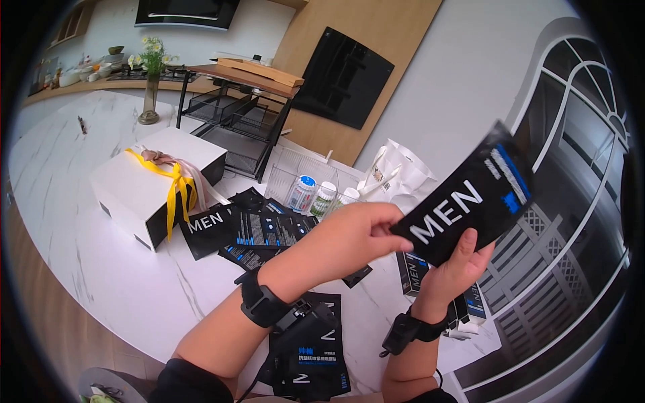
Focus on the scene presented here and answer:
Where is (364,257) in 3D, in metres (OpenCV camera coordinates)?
(0.038, 0.050, 0.176)

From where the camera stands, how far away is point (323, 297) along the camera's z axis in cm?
35.8

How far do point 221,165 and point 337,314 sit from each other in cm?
43.6

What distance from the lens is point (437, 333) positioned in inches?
8.31

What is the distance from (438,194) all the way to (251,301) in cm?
19.0

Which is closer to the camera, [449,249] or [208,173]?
[449,249]

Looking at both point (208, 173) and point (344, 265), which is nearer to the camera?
point (344, 265)

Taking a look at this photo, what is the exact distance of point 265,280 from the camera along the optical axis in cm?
16.7

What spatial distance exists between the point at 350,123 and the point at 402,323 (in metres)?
1.688

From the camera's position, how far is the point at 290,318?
0.174 metres

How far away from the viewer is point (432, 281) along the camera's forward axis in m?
0.203

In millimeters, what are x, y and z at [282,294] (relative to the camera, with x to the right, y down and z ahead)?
(-34, 80, 162)

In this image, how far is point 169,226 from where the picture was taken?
0.283 metres

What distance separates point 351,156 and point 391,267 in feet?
4.359

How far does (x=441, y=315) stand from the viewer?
7.98 inches

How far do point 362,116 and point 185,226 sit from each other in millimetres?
1555

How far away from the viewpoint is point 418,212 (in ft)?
0.598

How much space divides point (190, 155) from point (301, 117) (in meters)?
1.103

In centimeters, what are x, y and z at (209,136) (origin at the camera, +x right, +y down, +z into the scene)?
(-40.8, -23.3, 64.3)

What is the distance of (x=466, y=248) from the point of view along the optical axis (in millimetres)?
166
